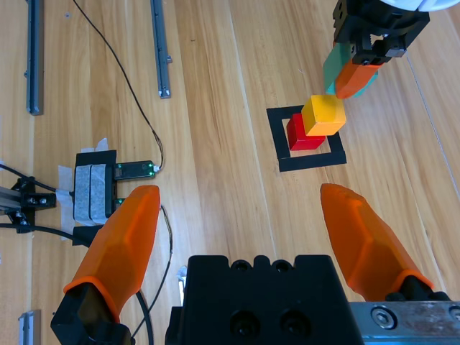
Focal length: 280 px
**Which of the yellow cube at (323, 114) or the metal strip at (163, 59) would come nearer the other if slid rightward in the camera's view?**
The metal strip.

**If detections are sorted by top-left-origin y in descending order, which comes first, the yellow cube at (323, 114) or the metal strip?**
The yellow cube.

**If a tool sweeps the metal strip rightward in the camera image, does the metal strip get closer to the red cube at (299, 141)?**
Yes.

